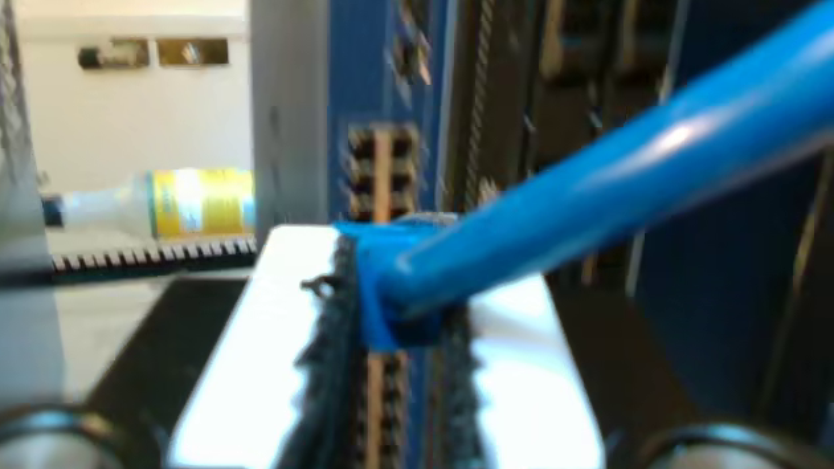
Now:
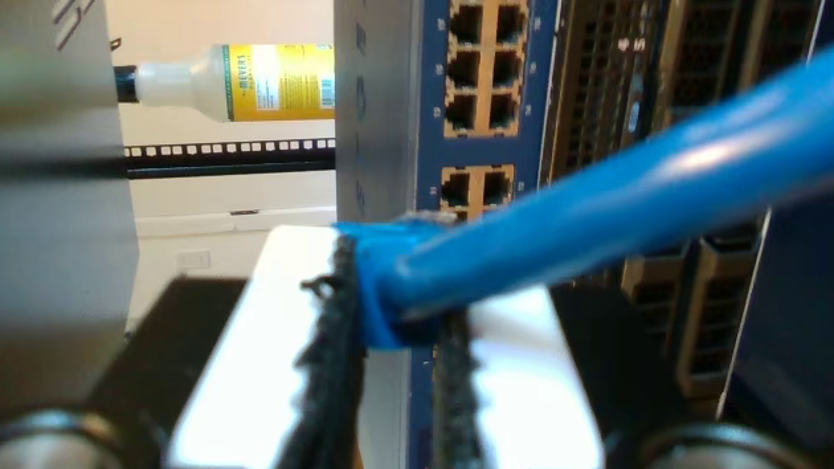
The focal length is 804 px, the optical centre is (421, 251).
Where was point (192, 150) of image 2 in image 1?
[115, 258]
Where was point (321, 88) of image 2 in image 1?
[241, 209]
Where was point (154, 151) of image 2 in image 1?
[77, 263]
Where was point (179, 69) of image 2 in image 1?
[104, 196]
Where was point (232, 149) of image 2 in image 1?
[154, 254]
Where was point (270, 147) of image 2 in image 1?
[192, 251]
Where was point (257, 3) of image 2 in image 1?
[174, 86]
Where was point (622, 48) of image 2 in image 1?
hidden
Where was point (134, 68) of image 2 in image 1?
[60, 198]
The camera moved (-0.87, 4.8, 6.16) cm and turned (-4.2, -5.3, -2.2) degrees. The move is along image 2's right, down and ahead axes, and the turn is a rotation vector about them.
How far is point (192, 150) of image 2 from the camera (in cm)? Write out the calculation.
In image 1: (115, 258)
Lens distortion: small
With the camera's turn undone = (115, 258) rotated by (4.2, 5.3, 2.2) degrees = (198, 190)
Disparity in y = 190 - 150 = 40 px
Pixels from centre = 190 - 251 = -61 px
Depth = (focal length * move down - pixels from centre * move ahead) / disparity = (804 * 4.8 - (-61) * 6.16) / 40 = (3859.2 - (-375.76)) / 40 = 4234.96 / 40 = 105.9 cm
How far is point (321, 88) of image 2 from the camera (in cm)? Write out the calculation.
In image 1: (241, 209)
Lens distortion: small
With the camera's turn undone = (241, 209) rotated by (4.2, 5.3, 2.2) degrees = (320, 145)
Disparity in y = 145 - 88 = 57 px
Pixels from centre = 145 - 251 = -106 px
Depth = (focal length * move down - pixels from centre * move ahead) / disparity = (804 * 4.8 - (-106) * 6.16) / 57 = (3859.2 - (-652.96)) / 57 = 4512.16 / 57 = 79.2 cm
